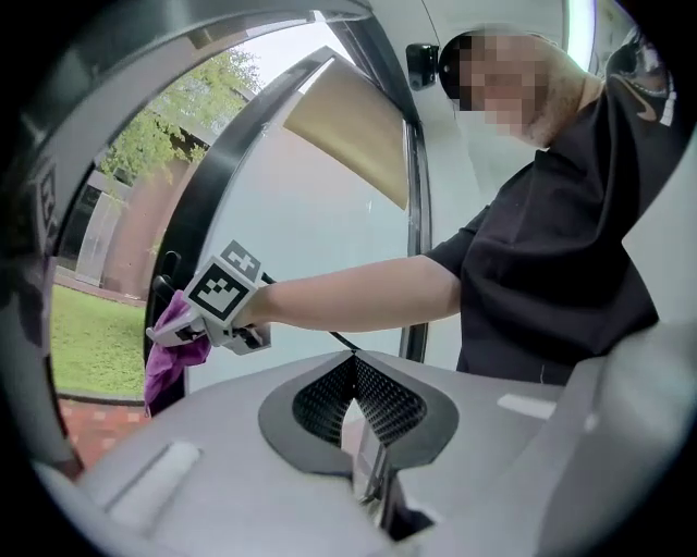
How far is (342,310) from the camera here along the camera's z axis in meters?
0.21

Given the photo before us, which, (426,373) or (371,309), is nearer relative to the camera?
(426,373)

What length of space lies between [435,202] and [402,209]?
0.17m

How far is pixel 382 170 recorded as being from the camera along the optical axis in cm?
81.8

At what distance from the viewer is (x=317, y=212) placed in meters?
0.80

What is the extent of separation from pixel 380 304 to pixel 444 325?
582mm

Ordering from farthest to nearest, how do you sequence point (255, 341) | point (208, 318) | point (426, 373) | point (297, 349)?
1. point (297, 349)
2. point (255, 341)
3. point (208, 318)
4. point (426, 373)

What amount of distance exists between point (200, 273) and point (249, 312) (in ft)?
0.28

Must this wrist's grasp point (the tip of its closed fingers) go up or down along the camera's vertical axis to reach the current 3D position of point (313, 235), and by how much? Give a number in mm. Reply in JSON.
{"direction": "up", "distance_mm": 247}

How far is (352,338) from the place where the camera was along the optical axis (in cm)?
65.2

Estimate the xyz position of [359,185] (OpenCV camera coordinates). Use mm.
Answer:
(48, -475, 810)

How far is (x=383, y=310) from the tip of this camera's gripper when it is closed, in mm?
105

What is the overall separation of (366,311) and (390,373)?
0.13 m

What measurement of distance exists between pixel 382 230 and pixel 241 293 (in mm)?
685

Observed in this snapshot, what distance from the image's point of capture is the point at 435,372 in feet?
0.23

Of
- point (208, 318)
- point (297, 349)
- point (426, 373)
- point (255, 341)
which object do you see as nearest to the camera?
point (426, 373)

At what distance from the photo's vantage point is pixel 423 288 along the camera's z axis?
0.673 ft

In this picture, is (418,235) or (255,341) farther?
(418,235)

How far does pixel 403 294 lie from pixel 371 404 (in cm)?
14.4

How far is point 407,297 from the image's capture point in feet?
0.67

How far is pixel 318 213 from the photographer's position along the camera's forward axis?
80.2 cm

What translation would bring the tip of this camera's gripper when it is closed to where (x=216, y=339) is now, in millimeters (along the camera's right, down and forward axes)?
(-194, 37, 70)

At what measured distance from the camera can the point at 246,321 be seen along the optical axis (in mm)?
205

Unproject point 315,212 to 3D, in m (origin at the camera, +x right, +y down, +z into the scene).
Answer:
(-0.182, -0.317, 0.799)

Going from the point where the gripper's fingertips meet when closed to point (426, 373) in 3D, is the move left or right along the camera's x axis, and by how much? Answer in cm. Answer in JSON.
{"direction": "right", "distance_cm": 3.0}

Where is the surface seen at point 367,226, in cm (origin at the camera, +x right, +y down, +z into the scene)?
(7.9, -22.9, 76.4)
